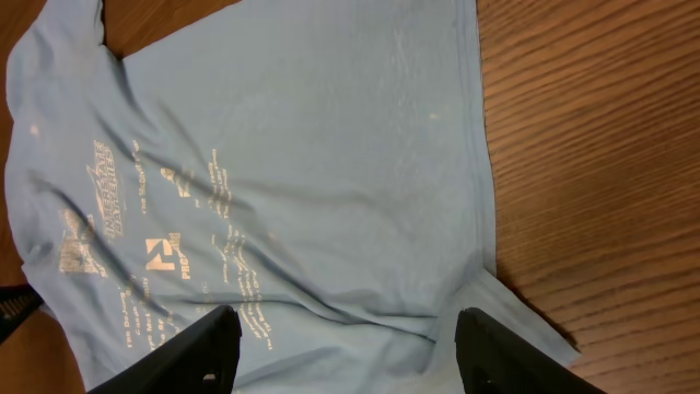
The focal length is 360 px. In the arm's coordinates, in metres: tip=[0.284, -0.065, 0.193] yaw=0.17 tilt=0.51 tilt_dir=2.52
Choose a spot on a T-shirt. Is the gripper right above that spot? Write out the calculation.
T-shirt: pixel (248, 170)
Where the gripper would land: (441, 221)
Error right in the image ≈ -0.188 m
Error up in the image ≈ 0.039 m
Image right, in the arm's axes = (cos(yaw), sin(yaw)) = (cos(0.17), sin(0.17)) = (0.986, 0.169)
Image up, in the arm's axes = (-sin(yaw), cos(yaw)) = (-0.169, 0.986)
Move = error right · image right + error up · image up = -0.188 · (0.986, 0.169) + 0.039 · (-0.169, 0.986) = (-0.192, 0.007) m
New position = tip + move = (0.284, -0.065) + (-0.192, 0.007) = (0.092, -0.058) m
Distance to move = √((-0.192)² + 0.007²) = 0.192 m
Lined up (within 0.02 m)? 0.192 ≥ 0.02, so no
